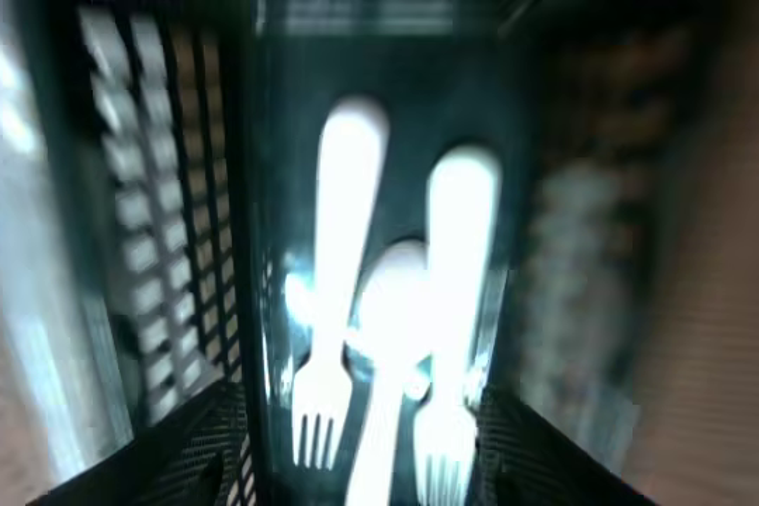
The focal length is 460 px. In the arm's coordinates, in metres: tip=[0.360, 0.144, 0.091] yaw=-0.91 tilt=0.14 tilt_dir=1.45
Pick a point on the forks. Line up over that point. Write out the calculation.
Forks: pixel (321, 281)
Going straight down, the gripper lands at: (382, 261)
Offset right in the picture ≈ -0.025 m
Offset up in the picture ≈ -0.009 m
Picture right, in the arm's axes = (cos(yaw), sin(yaw)) = (cos(-0.91), sin(-0.91)) = (0.614, -0.790)
Picture up, in the arm's axes = (-sin(yaw), cos(yaw)) = (0.790, 0.614)
Move = offset right * picture right + offset up * picture up = -0.025 * (0.614, -0.790) + (-0.009) * (0.790, 0.614) = (-0.022, 0.014) m
Target = tip + move = (0.360, 0.144) + (-0.022, 0.014) = (0.338, 0.158) m
Length of the move = sqrt((-0.022)^2 + 0.014^2) = 0.026 m
Lined up already (within 0.02 m)? 0.026 >= 0.02, so no
